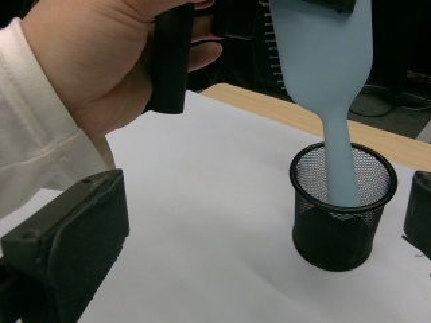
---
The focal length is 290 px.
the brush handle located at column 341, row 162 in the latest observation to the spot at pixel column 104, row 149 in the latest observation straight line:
17.4 centimeters
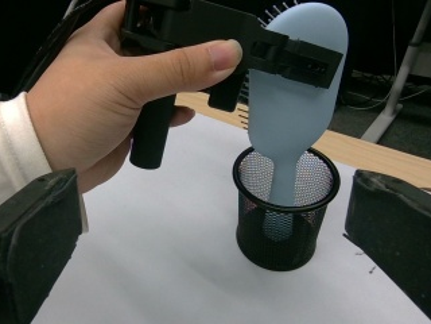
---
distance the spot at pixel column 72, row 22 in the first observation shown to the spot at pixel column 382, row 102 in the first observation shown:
181.0 centimeters
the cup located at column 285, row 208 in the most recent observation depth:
23.5 centimeters
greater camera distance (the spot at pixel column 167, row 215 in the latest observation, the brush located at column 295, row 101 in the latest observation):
The spot at pixel column 167, row 215 in the latest observation
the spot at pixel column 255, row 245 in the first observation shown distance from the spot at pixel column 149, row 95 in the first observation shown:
20.4 centimeters
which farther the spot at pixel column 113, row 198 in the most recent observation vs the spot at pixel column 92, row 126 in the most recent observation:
The spot at pixel column 113, row 198 in the most recent observation
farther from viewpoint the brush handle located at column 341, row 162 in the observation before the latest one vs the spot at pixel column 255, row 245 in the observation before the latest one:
The spot at pixel column 255, row 245 in the observation before the latest one
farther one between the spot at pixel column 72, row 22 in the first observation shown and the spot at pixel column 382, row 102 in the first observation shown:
The spot at pixel column 382, row 102 in the first observation shown
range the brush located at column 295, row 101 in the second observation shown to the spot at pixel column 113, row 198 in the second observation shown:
27.2 centimeters
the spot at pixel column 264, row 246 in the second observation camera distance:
27.8 centimeters
